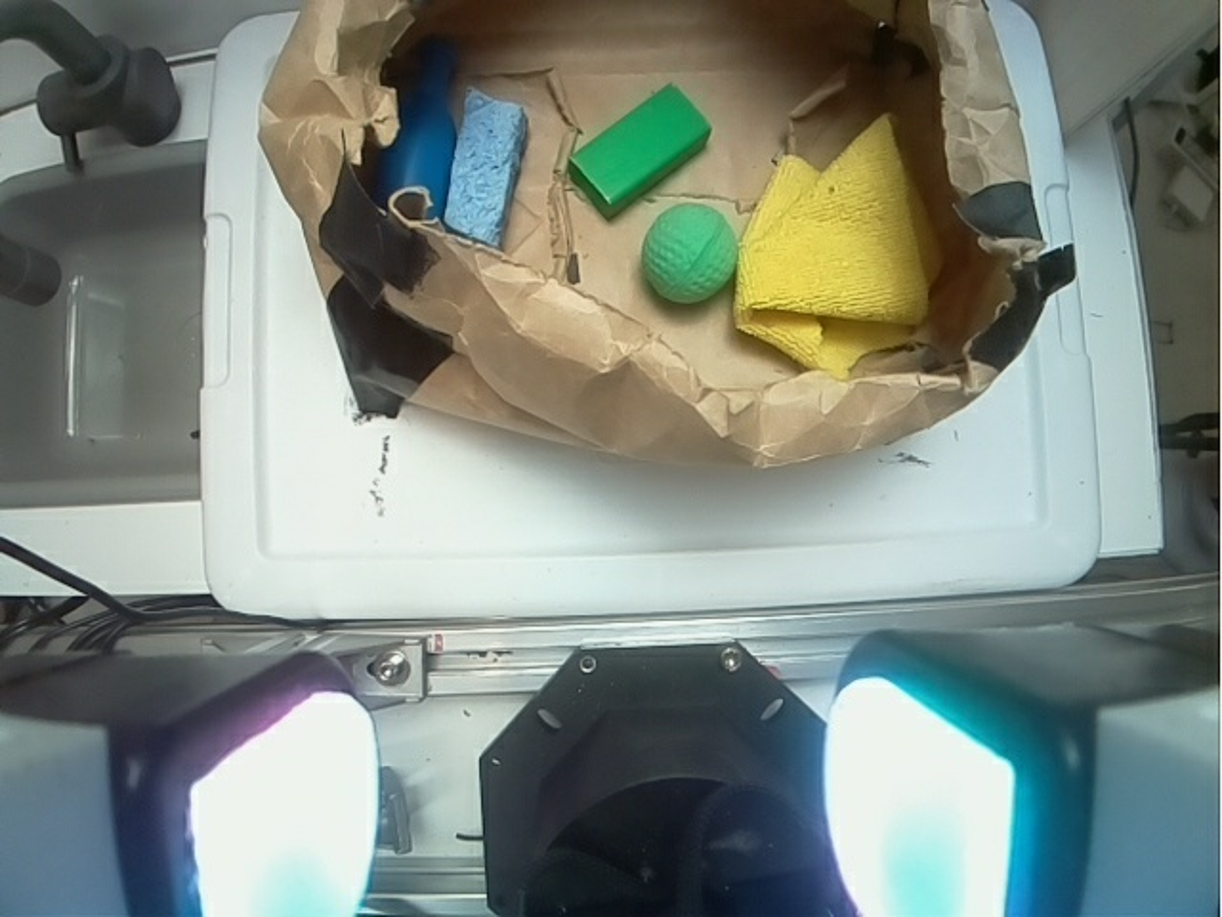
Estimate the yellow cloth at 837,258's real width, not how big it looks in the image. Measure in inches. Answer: Around 3.4 in across.
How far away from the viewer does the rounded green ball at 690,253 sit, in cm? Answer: It's roughly 26.1 cm from the lens.
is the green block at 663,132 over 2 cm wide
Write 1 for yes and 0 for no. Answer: 1
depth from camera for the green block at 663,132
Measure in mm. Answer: Depth: 278 mm.
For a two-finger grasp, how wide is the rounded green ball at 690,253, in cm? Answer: I'd say 4.0 cm.
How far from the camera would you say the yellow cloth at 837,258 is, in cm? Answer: Somewhere near 25.5 cm.
